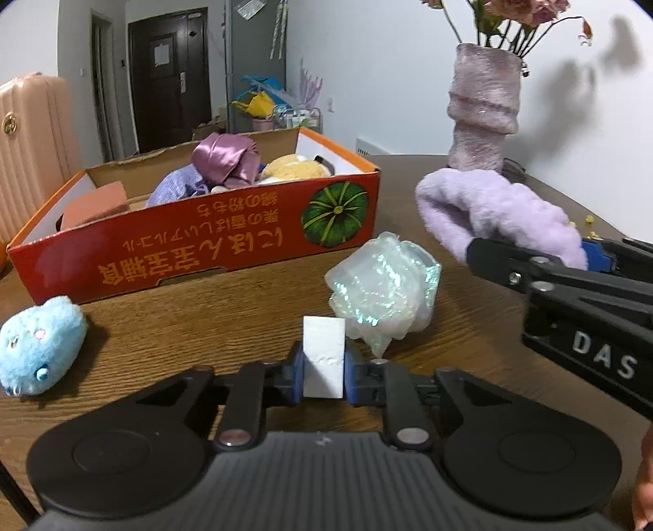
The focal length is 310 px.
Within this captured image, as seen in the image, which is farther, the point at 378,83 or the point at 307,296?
the point at 378,83

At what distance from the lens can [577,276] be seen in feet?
0.240

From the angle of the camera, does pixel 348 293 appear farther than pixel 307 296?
No

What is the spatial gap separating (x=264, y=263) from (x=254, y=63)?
277.0cm

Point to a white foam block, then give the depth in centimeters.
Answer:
(323,357), 13.6 centimeters

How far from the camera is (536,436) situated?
0.049 meters

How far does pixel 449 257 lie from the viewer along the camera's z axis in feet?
0.860

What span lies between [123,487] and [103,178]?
430mm

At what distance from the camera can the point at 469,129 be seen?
1.442 ft

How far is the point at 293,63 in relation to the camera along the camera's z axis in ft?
6.866

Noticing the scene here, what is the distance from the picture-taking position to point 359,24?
1058mm

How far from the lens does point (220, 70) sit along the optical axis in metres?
3.427

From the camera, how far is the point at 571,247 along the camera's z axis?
102 millimetres

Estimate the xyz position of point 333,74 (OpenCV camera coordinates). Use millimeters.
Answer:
(46, -1123, 1460)

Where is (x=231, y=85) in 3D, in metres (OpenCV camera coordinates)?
(-0.834, -1.669, 2.254)

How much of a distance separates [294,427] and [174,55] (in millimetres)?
4705

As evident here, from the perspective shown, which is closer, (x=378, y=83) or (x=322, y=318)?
(x=322, y=318)

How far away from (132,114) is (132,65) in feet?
2.501
